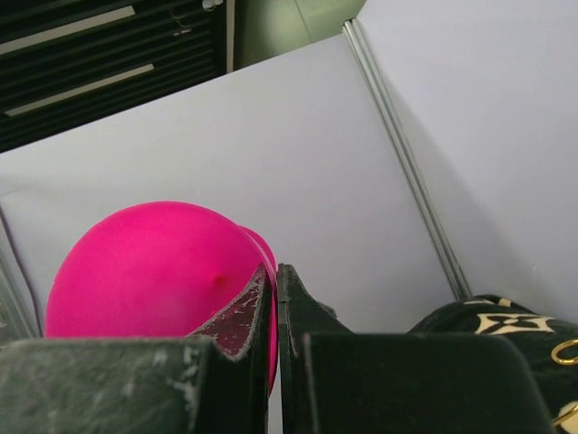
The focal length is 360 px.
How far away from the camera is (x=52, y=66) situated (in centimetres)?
239.3

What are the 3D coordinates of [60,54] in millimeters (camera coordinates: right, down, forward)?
(-1464, -1042, 2278)

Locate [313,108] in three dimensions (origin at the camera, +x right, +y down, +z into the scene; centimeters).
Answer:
(6.3, -28.2, 93.6)

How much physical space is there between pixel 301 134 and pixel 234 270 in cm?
81.0

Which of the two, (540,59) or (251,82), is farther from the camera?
(251,82)

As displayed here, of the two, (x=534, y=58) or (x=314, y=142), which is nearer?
(x=534, y=58)

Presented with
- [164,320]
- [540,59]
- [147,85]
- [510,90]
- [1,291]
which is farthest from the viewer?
[147,85]

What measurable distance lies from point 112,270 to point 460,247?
937mm

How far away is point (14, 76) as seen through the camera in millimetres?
2318

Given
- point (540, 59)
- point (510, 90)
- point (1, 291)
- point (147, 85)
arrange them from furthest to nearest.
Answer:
point (147, 85), point (1, 291), point (510, 90), point (540, 59)

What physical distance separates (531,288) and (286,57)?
786 mm

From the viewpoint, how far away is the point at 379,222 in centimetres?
95.3

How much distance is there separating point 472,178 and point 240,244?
753 mm

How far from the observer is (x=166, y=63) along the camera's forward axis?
299.7 cm

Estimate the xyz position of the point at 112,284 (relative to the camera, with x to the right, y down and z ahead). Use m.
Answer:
(-0.072, 0.027, 0.145)

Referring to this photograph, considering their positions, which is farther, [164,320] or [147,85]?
[147,85]

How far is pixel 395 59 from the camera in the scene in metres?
0.86

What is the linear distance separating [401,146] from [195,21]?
2381 mm

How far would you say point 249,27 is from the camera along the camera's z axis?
290.0 cm

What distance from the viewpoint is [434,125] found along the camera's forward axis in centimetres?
82.5

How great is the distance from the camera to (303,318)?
87 mm

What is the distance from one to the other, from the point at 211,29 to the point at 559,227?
2.96 metres

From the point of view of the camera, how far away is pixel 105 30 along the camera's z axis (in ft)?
7.67
